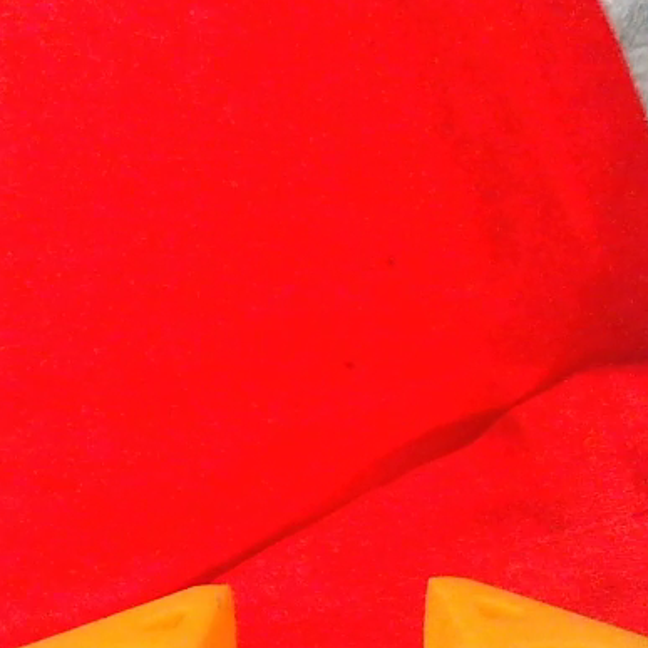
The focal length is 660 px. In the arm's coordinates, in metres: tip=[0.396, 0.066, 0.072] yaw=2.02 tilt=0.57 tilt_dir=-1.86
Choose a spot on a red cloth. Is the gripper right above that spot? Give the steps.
Red cloth: at (159, 243)
Spot straight below the gripper: (436, 512)
Error right in the picture ≈ -0.069 m
Error up in the picture ≈ 0.062 m
Picture right, in the arm's axes = (cos(yaw), sin(yaw)) = (cos(2.02), sin(2.02)) = (-0.434, 0.901)
Picture up, in the arm's axes = (-sin(yaw), cos(yaw)) = (-0.901, -0.434)
Move = error right × picture right + error up × picture up = -0.069 × (-0.434, 0.901) + 0.062 × (-0.901, -0.434) = (-0.026, -0.089) m
Goal = tip + move = (0.396, 0.066) + (-0.026, -0.089) = (0.370, -0.023) m
Length of the move = √((-0.026)² + (-0.089)²) = 0.093 m
Lined up (within 0.02 m)? 0.093 ≥ 0.02, so no
